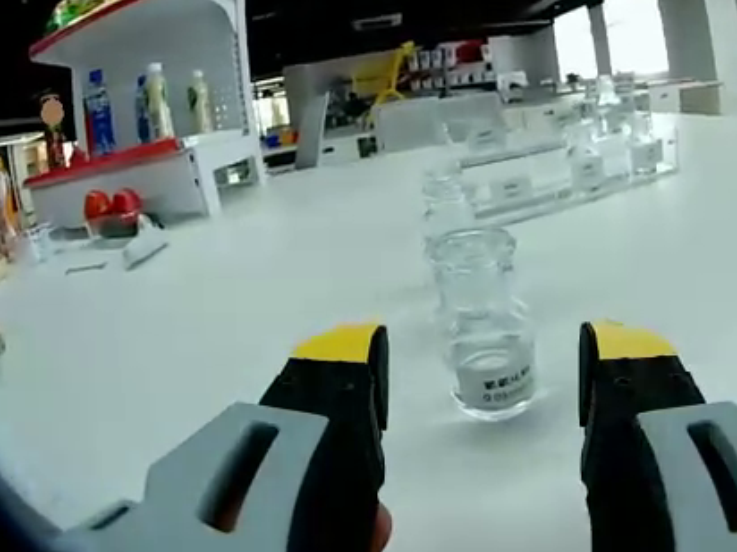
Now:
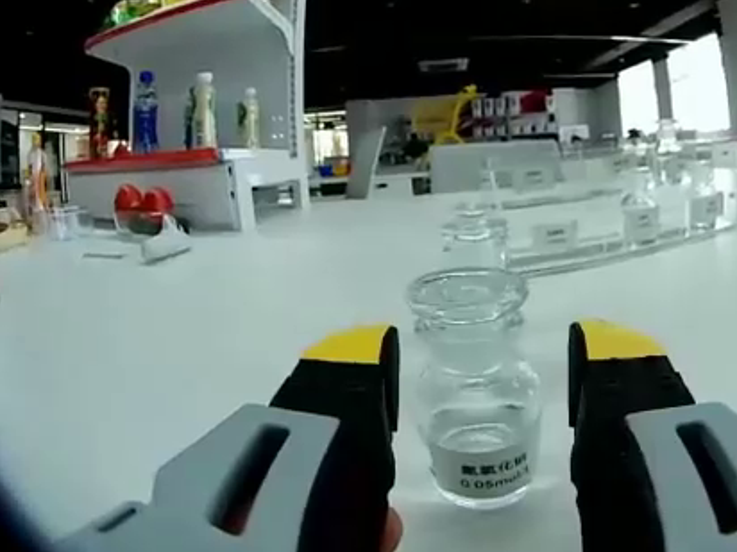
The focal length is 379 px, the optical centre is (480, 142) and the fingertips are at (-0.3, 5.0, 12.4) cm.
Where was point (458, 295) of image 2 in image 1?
[462, 251]
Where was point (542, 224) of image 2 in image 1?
[499, 179]
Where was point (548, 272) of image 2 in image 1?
[509, 221]
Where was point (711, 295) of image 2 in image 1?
[656, 235]
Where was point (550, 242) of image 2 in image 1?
[507, 195]
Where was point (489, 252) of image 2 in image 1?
[466, 212]
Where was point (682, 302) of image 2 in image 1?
[630, 242]
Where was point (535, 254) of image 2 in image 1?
[494, 206]
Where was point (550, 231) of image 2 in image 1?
[506, 185]
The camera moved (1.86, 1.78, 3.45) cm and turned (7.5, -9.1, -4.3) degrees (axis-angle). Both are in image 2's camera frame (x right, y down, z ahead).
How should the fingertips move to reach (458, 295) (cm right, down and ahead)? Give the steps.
Same point in image 1: (462, 251)
Lens distortion: small
Without the rotation = (462, 251) rotated by (-7.5, 9.1, 4.3) degrees = (512, 308)
Shift in x = 512 - 458 = 54 px
Pixels from centre = 512 - 480 = 32 px
Depth = (focal length · move right - pixels from centre · move ahead) / shift = (379 · 1.86 - 32 · 3.45) / 54 = (704.94 - 110.4) / 54 = 594.54 / 54 = 11.0 cm
Right of the camera ≈ -0.7 cm
Down from the camera ≈ 4.7 cm
From the fingertips = (right, down, depth) - fingertips = (-0.7, 4.7, 11.0) - (-0.3, 5.0, 12.4) = (-0.4, -0.3, -1.4) cm
Would closing now pinch that exact spot? yes
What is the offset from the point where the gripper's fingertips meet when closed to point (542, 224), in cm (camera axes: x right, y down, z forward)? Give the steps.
Same point in image 1: (499, 179)
Lens distortion: too large to triangulate
Depth by eye ≈ 38.3 cm
Right of the camera ≈ 6.5 cm
Down from the camera ≈ 8.5 cm
From the fingertips = (right, down, depth) - fingertips = (6.5, 8.5, 38.3) - (-0.3, 5.0, 12.4) = (6.8, 3.5, 25.9) cm
Would closing now pinch that exact spot? no
